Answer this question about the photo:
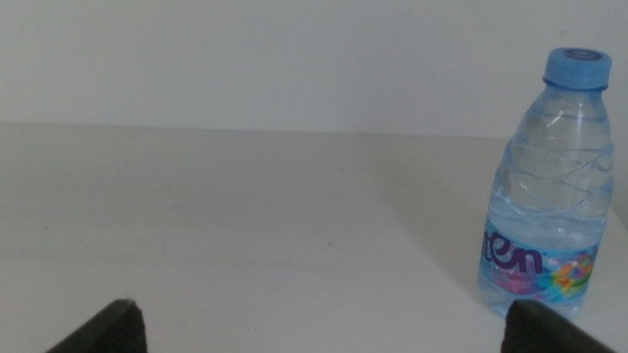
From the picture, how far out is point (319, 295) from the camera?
402mm

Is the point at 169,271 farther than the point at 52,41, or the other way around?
the point at 52,41

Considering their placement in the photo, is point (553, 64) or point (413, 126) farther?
point (413, 126)

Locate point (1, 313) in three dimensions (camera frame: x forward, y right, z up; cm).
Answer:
(38.2, -20.2, -8.9)

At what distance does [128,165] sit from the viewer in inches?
22.44

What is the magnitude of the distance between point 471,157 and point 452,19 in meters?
0.136

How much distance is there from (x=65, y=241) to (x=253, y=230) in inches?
5.69

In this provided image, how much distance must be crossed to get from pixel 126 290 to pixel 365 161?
26.9 centimetres

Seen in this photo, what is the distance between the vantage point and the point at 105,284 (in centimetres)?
41.0

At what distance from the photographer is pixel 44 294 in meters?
0.400

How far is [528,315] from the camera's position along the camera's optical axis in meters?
0.107

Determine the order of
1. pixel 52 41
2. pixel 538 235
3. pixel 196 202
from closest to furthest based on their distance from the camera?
1. pixel 538 235
2. pixel 196 202
3. pixel 52 41

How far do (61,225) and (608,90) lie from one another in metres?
0.526

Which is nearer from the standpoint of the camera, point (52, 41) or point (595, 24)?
point (595, 24)

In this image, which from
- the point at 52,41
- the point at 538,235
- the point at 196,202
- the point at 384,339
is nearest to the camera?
the point at 538,235

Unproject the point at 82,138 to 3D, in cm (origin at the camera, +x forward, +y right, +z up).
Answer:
(62.7, -24.5, 4.1)

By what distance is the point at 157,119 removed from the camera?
656 millimetres

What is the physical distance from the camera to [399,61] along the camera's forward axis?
60.6cm

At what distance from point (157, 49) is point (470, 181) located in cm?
34.0

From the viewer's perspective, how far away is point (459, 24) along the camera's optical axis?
0.586 metres

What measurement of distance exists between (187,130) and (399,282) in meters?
0.328

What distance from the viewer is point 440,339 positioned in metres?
0.368

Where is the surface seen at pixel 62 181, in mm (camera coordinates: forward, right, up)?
(541, -230, -5)
